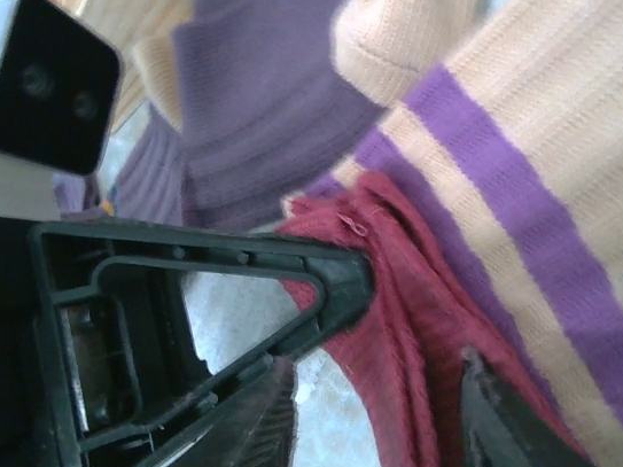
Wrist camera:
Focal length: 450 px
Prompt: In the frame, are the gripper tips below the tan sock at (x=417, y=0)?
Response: Yes

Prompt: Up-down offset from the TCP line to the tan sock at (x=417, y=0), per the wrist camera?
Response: Up 0.073 meters

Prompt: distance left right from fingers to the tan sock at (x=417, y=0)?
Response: Right 0.008 meters

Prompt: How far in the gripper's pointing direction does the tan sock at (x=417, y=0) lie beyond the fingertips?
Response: About 0.036 meters

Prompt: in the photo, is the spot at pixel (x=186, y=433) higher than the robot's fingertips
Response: No

